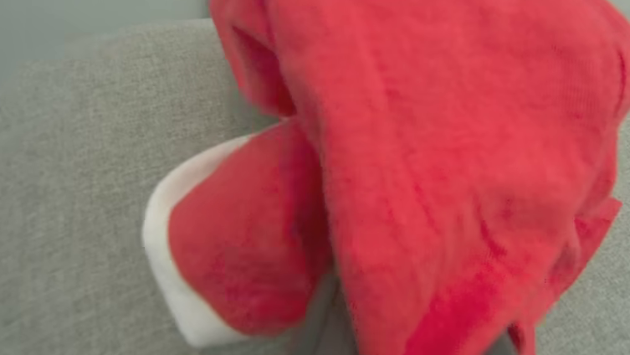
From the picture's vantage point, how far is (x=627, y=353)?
0.380 feet

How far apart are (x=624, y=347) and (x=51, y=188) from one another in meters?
0.192

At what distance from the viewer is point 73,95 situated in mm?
177

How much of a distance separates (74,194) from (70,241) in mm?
17

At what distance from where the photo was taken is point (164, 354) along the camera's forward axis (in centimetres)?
11.5

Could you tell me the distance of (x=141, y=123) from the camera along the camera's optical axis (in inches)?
6.34

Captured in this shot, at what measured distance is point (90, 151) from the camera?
0.513 ft

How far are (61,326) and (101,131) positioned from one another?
0.225ft

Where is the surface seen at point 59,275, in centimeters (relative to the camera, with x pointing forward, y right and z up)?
(13.2, -7.2, -2.8)

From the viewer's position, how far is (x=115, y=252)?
0.133 m

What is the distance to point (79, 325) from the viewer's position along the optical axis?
0.404 ft

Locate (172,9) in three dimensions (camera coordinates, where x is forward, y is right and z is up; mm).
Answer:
(472, -156, 187)

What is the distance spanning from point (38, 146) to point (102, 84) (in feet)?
0.109

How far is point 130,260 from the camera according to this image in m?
0.131

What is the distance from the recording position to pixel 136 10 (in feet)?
1.517

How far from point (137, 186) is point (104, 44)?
3.84 inches

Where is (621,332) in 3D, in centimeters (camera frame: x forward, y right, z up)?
(12.0, 9.8, -5.1)

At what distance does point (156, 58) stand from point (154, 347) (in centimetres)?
12.3
